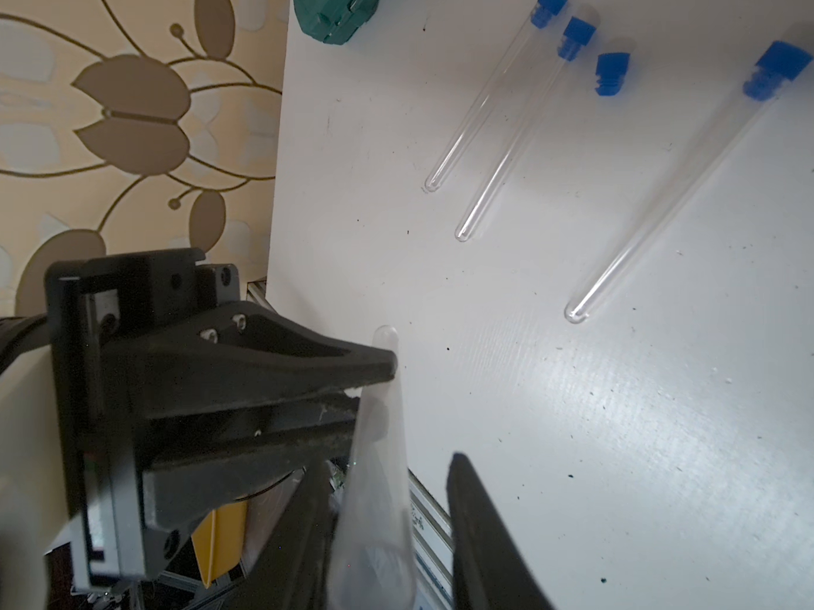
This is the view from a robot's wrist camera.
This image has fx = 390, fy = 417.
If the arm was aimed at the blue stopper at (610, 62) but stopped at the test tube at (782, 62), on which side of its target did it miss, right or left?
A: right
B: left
A
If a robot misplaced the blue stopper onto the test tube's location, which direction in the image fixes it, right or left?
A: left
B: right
A
